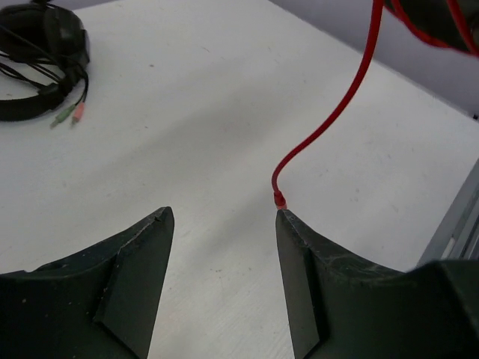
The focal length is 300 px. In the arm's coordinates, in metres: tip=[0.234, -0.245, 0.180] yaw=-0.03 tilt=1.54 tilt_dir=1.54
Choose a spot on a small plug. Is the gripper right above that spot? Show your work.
Small plug: pixel (279, 200)
Spot straight below the gripper: (204, 304)
Error right in the image ~ 0.082 m
Error up in the image ~ 0.123 m
Image right, in the arm's axes = (cos(yaw), sin(yaw)) = (cos(-0.03), sin(-0.03)) = (1.000, -0.030)
Image up, in the arm's axes = (-sin(yaw), cos(yaw)) = (0.030, 1.000)
Move = error right * image right + error up * image up = 0.082 * (1.000, -0.030) + 0.123 * (0.030, 1.000) = (0.086, 0.121) m
New position = tip + move = (0.234, -0.245) + (0.086, 0.121) = (0.320, -0.124) m
Length of the move = sqrt(0.086**2 + 0.121**2) = 0.148 m
Lined up (within 0.02 m)? 0.148 >= 0.02, so no
